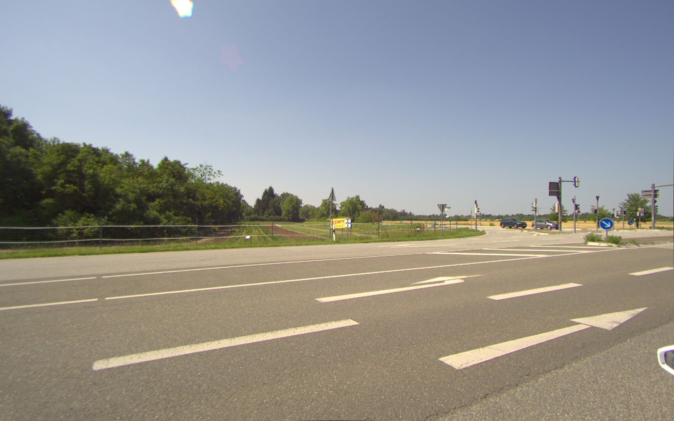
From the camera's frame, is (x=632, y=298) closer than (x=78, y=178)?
Yes

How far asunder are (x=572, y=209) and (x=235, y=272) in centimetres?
6713

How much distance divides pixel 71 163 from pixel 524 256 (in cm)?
4164

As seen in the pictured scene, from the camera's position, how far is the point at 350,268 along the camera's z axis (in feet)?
28.7

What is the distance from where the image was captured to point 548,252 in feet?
43.1

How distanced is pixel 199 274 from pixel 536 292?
6951 mm

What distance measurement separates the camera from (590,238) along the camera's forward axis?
18.4 m

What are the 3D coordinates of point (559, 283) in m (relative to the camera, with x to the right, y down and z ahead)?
(4.75, 1.47, 7.48)

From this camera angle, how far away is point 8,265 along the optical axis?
8.89 m

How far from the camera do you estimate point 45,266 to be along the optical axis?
8.73m

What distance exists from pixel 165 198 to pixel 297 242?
122 ft

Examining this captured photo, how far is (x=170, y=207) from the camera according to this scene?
155 feet

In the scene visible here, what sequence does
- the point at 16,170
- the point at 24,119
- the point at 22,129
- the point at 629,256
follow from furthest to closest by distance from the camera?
1. the point at 24,119
2. the point at 22,129
3. the point at 16,170
4. the point at 629,256

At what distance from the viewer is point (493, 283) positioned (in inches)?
290

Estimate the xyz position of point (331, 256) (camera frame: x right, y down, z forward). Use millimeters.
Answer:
(-257, 1322, 10898)

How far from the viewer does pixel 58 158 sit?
3642cm

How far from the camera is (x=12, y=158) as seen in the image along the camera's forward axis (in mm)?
35351

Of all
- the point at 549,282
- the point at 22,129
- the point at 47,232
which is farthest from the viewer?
the point at 22,129

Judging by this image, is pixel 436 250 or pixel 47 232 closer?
pixel 436 250

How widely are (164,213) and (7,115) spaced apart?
2359 cm

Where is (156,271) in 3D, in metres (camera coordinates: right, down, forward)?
(-4.16, 1.27, 7.84)

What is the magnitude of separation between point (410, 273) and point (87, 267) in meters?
7.86

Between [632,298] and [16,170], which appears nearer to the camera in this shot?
[632,298]
